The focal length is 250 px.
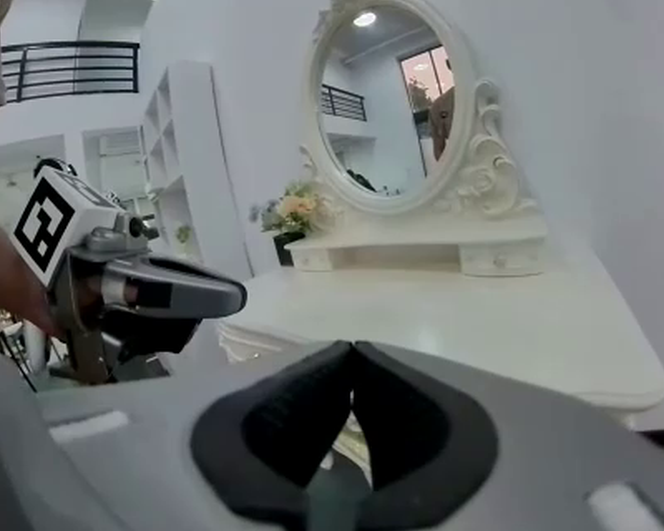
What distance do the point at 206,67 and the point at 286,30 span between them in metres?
0.73

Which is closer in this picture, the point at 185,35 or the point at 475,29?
the point at 475,29

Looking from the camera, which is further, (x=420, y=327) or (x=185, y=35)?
(x=185, y=35)

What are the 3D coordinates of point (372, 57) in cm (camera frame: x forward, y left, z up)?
(57.6, -11.3, 61.0)

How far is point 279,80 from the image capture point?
83.5 cm

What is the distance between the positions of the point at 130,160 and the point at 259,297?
162.01 inches

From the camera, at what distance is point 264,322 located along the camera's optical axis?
56.1 cm

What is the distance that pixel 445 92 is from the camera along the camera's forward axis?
0.50m

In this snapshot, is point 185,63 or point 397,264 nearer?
point 397,264

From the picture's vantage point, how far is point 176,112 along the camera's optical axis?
3.543 ft

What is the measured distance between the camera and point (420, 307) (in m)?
0.46

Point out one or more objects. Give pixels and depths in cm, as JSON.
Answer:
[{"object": "small white drawer", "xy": [495, 259], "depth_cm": 45.5}]

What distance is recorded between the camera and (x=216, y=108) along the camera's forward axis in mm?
1219

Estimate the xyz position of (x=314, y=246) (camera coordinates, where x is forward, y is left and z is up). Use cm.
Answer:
(78.2, 5.5, 5.8)

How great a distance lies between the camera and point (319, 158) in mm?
800

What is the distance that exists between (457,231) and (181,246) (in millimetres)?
1851

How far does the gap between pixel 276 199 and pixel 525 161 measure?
94.2 cm

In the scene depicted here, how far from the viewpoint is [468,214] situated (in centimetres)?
56.9
